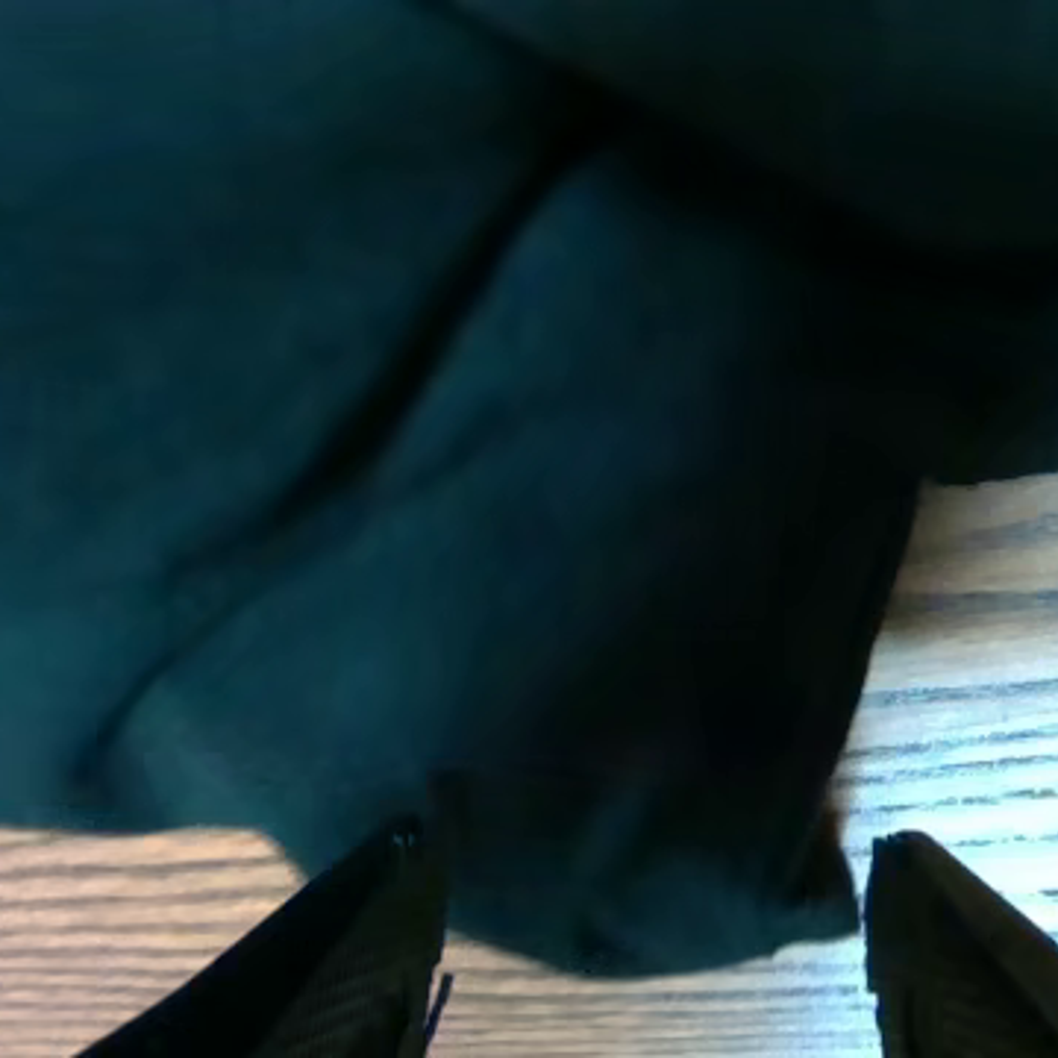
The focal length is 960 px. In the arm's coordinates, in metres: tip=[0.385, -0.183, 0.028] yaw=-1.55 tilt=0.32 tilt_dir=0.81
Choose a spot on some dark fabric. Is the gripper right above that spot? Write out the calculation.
Dark fabric: at (362, 365)
Spot straight below the gripper: (697, 773)
Error right in the image ~ -0.040 m
Error up in the image ~ 0.047 m
Image right, in the arm's axes = (cos(yaw), sin(yaw)) = (cos(-1.55), sin(-1.55)) = (0.021, -1.000)
Image up, in the arm's axes = (-sin(yaw), cos(yaw)) = (1.000, 0.021)
Move = error right * image right + error up * image up = -0.040 * (0.021, -1.000) + 0.047 * (1.000, 0.021) = (0.046, 0.041) m
New position = tip + move = (0.385, -0.183) + (0.046, 0.041) = (0.431, -0.142) m
Length of the move = sqrt(0.046**2 + 0.041**2) = 0.062 m
Lined up (within 0.02 m)? 0.062 >= 0.02, so no
